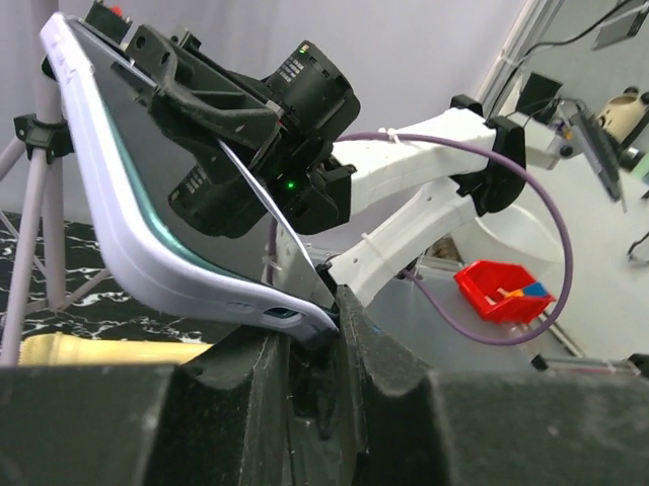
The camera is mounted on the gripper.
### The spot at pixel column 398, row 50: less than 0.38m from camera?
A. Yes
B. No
B

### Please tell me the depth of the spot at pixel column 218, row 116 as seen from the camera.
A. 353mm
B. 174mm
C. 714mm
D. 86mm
B

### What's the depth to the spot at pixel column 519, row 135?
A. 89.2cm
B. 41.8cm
B

